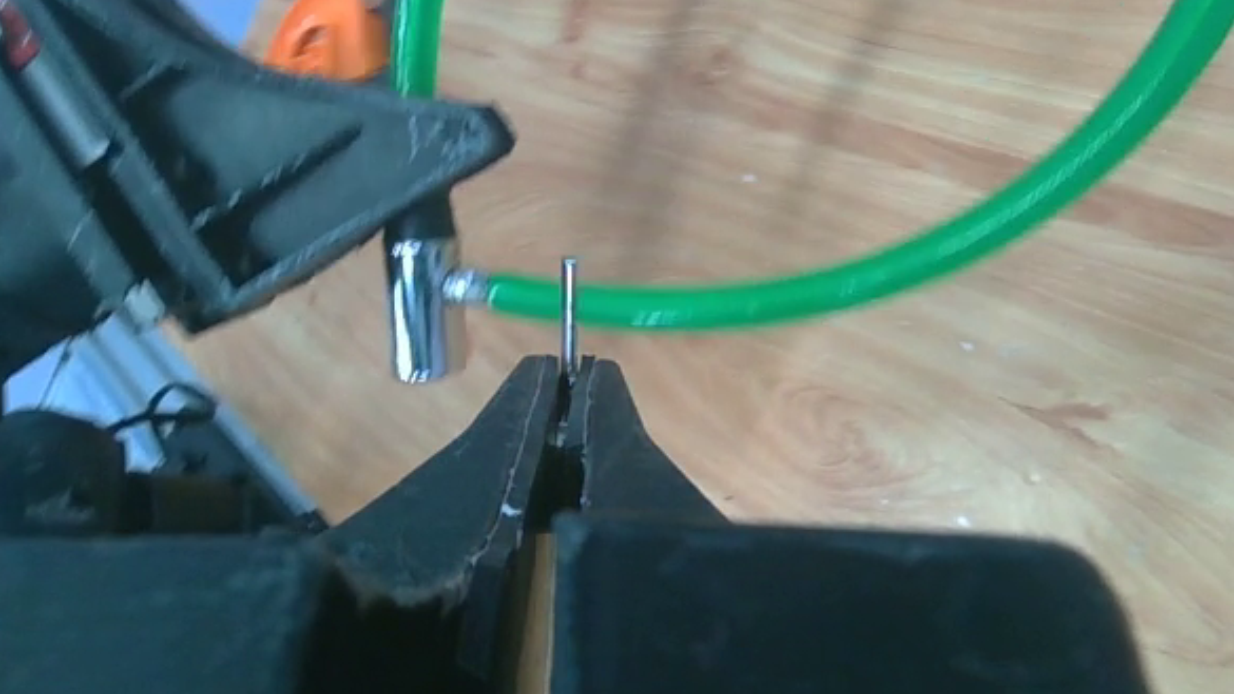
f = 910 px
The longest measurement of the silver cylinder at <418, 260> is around 39mm.
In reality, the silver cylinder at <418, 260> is 19mm wide.
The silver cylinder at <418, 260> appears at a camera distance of 248mm.
